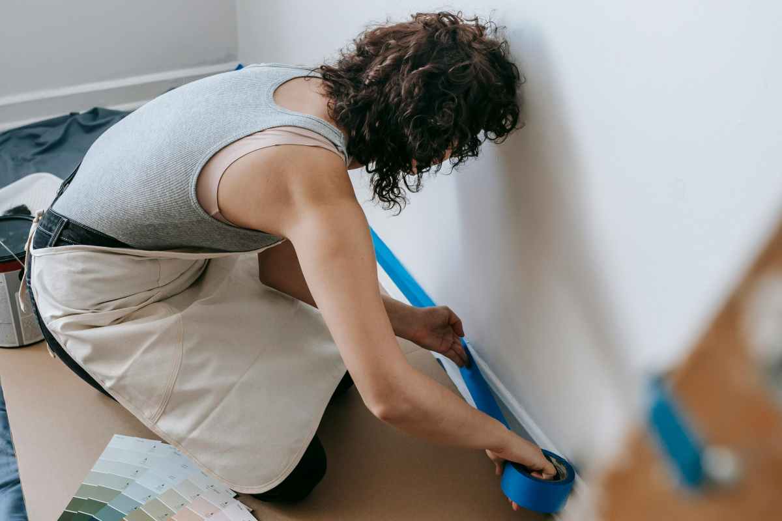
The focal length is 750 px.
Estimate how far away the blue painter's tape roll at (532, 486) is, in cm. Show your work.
Edge pixels: (500, 481), (574, 481)
Real size ~ 14.0 cm
Size in the image = 574 - 500 = 74 px
Distance from the camera = focal length * real size / size in the image = 750 * 14.0 / 74 = 141.9 cm
